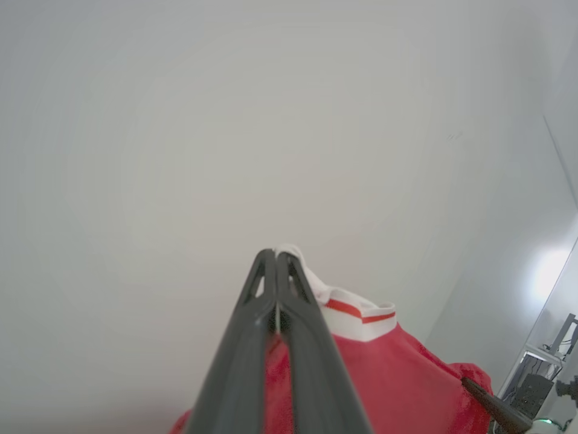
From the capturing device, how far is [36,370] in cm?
24.2

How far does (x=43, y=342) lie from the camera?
23.8 centimetres

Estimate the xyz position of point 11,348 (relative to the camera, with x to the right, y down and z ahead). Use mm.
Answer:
(-227, 108, 229)

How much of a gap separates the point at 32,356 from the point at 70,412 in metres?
0.070

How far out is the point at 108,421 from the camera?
0.282 metres

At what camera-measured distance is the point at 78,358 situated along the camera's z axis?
0.255m

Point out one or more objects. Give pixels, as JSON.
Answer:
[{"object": "garment", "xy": [401, 379]}]

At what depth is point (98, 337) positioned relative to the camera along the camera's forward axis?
0.258 meters

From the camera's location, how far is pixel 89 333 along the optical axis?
0.254 m

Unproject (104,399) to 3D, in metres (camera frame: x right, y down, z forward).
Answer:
(-0.176, 0.175, 0.276)

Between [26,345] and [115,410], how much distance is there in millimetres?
108

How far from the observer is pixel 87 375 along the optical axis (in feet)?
0.862

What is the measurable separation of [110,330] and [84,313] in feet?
0.091

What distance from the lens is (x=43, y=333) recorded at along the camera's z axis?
237mm
